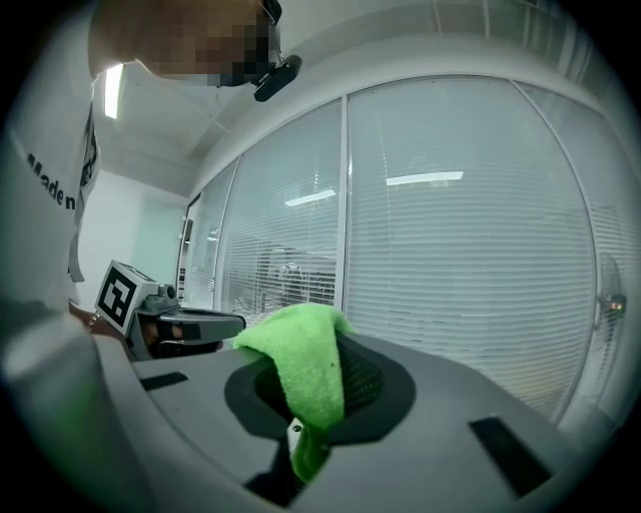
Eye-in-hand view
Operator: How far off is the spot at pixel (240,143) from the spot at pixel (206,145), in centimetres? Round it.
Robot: Roughly 184 cm in a straight line.
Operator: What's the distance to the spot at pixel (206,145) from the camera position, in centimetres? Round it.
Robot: Somewhere near 212 cm.
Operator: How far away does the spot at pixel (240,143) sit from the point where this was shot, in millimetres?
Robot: That's 1302 mm.
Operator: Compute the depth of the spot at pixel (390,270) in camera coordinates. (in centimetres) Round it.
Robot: The depth is 48 cm.
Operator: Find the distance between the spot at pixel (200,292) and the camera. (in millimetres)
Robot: Maybe 1298 mm.
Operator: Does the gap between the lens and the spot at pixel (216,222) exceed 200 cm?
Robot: no
